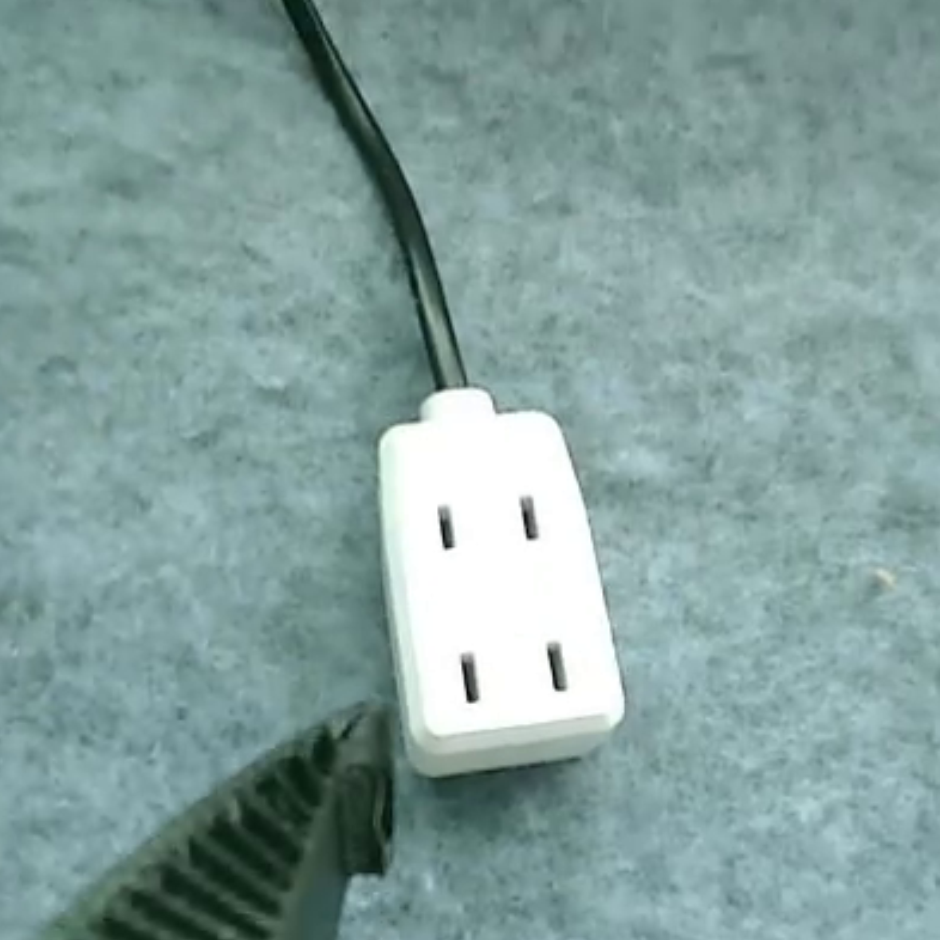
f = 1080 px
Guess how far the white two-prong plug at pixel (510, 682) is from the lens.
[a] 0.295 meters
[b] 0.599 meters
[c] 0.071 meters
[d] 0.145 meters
[d]
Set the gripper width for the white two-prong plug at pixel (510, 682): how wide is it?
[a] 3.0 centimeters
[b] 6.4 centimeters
[a]
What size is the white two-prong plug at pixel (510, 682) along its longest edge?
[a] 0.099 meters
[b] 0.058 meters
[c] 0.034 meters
[b]
